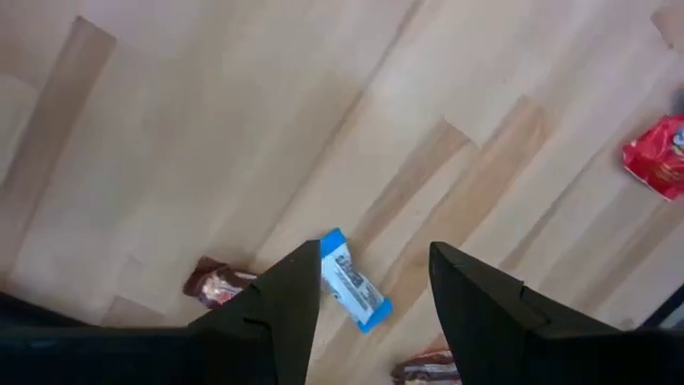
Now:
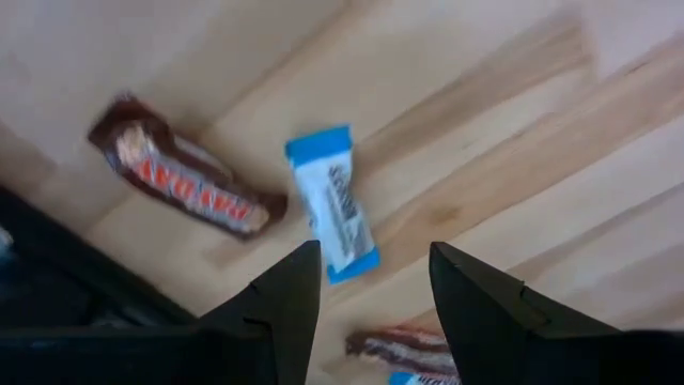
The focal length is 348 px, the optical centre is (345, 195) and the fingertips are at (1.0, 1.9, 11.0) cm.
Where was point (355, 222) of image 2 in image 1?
[364, 286]
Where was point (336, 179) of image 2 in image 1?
[342, 263]
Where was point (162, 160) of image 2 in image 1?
[233, 289]
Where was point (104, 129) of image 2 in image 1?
[192, 283]
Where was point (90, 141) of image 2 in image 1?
[184, 293]
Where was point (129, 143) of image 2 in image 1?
[211, 286]
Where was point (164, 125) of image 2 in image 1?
[228, 268]
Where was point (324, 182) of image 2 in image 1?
[335, 268]
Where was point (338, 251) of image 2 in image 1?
[360, 309]
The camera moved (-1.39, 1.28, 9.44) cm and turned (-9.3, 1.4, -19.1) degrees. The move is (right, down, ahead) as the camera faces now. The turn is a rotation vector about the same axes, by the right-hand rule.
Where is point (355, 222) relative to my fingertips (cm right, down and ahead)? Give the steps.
In image 1: (364, 286)
Lens distortion: small
Corrected for the turn = (364, 286) rotated by (9.3, -1.4, 19.1) degrees = (334, 228)
Parallax in x = 334 - 355 = -21 px
Pixels from centre = 334 - 345 = -11 px
Depth = (focal length * move right - pixels from centre * move ahead) / parallax = (348 * (-1.39) - (-11) * 9.44) / (-21) = (-483.72 - (-103.84)) / (-21) = -379.88 / (-21) = 18.1 cm
Right of the camera = (x - centre x) * depth / focal length = (355 - 345) * 18.1 / 348 = 0.5 cm
Down from the camera = (y - centre y) * depth / focal length = (222 - 195) * 18.1 / 348 = 1.4 cm
Offset = (right, down, depth) - fingertips = (0.5, 1.4, 18.1) - (1.0, 1.9, 11.0) = (-0.5, -0.5, 7.1) cm
Between the fingers? no
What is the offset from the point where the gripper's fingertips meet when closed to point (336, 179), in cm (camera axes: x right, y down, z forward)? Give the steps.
In image 1: (342, 263)
Lens distortion: small
Corrected for the turn = (342, 263) rotated by (9.3, -1.4, 19.1) degrees = (321, 201)
Parallax in y = 201 - 179 = 22 px
Pixels from centre = 201 - 195 = 6 px
Depth = (focal length * move down - pixels from centre * move ahead) / parallax = (348 * 1.28 - 6 * 9.44) / 22 = (445.44 - 56.64) / 22 = 388.8 / 22 = 17.7 cm
Right of the camera = (x - centre x) * depth / focal length = (336 - 345) * 17.7 / 348 = -0.5 cm
Down from the camera = (y - centre y) * depth / focal length = (179 - 195) * 17.7 / 348 = -0.8 cm
Offset = (right, down, depth) - fingertips = (-0.5, -0.8, 17.7) - (1.0, 1.9, 11.0) = (-1.5, -2.7, 6.7) cm
Between the fingers? no
